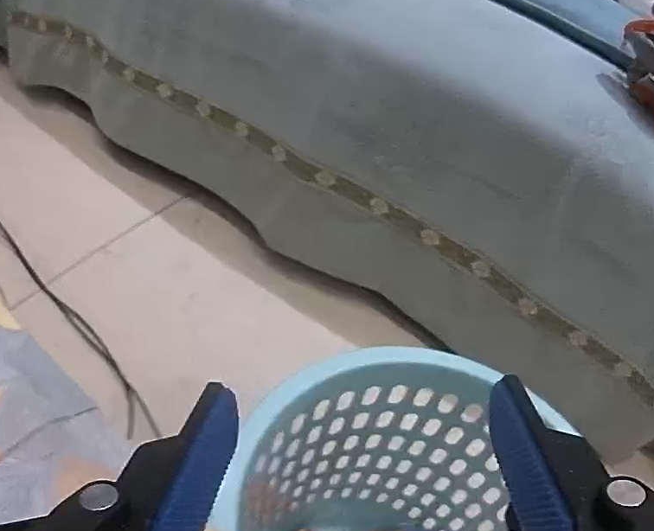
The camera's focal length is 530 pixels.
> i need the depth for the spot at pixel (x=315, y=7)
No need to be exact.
65 centimeters
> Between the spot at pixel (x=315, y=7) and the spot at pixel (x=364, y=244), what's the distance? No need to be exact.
34 centimeters
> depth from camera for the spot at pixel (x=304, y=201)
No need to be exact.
77 centimeters
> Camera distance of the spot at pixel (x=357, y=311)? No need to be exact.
83 centimeters
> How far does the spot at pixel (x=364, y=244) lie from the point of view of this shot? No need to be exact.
76 centimeters
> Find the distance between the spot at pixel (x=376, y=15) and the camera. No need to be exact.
65 centimeters
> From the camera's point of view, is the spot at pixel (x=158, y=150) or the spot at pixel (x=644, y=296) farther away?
The spot at pixel (x=158, y=150)
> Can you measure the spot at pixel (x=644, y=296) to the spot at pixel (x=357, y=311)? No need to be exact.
43 centimeters
